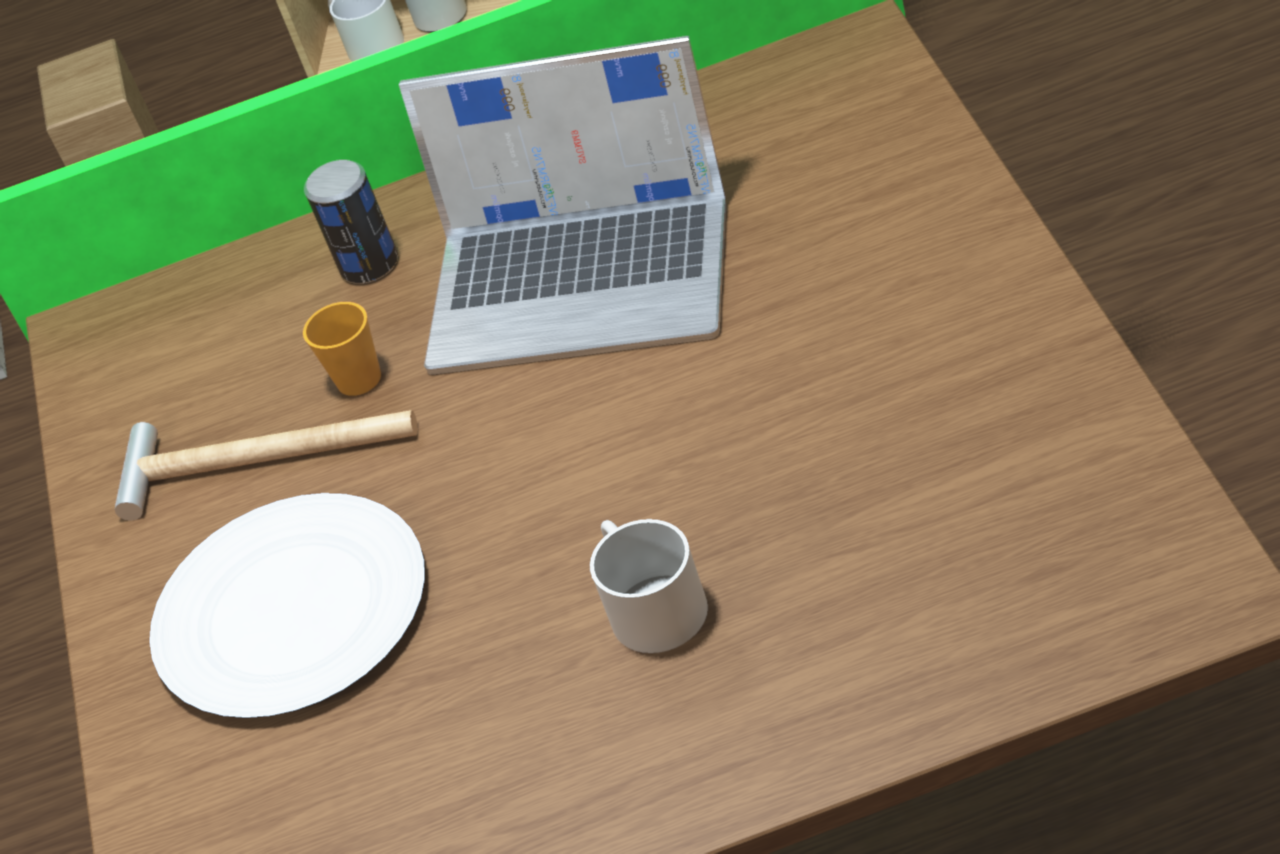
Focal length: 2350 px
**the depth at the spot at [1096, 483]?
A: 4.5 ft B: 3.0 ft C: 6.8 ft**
C

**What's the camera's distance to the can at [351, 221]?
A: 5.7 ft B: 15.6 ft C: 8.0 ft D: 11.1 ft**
C

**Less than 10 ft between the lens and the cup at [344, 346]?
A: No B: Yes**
B

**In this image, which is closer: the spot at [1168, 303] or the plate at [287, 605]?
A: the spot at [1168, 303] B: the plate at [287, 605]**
B

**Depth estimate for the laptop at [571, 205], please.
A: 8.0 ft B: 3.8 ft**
A

